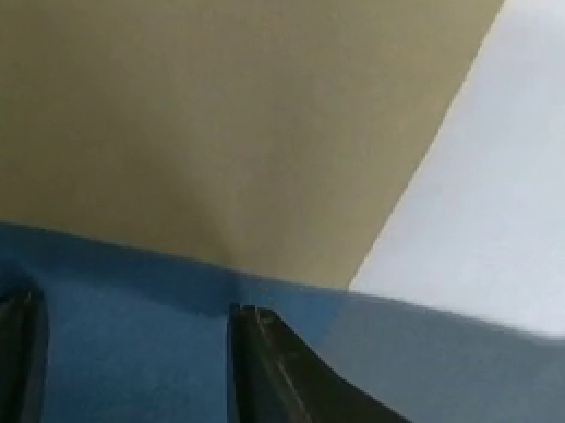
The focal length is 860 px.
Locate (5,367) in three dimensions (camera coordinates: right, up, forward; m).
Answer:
(-0.042, -0.023, 0.124)

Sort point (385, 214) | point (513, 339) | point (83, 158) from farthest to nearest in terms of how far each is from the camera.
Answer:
point (513, 339), point (385, 214), point (83, 158)

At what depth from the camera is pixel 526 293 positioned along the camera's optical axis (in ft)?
0.579

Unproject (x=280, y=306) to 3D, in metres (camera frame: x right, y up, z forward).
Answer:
(-0.001, -0.017, 0.155)

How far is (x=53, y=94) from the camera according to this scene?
0.388 feet

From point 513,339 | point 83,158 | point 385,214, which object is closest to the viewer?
point 83,158

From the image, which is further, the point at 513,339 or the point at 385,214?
the point at 513,339

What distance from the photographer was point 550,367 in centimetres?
19.2

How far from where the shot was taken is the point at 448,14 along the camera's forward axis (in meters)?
0.136

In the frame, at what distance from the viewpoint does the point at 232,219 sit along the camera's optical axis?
0.141m

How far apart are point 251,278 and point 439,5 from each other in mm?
54

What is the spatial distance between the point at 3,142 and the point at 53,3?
0.86 inches

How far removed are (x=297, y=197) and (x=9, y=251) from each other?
4.8 cm

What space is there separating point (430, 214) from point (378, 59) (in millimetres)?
34

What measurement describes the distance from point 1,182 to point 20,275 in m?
0.018

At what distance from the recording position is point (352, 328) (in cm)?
16.4

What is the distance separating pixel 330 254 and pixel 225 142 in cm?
3.2

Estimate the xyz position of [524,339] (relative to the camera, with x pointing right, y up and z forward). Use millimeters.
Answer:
(49, -26, 184)

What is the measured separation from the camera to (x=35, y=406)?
14.3cm

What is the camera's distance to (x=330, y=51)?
0.431 ft

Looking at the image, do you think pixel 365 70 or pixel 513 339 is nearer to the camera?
pixel 365 70

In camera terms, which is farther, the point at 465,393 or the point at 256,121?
the point at 465,393

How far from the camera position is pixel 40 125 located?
12.0 cm
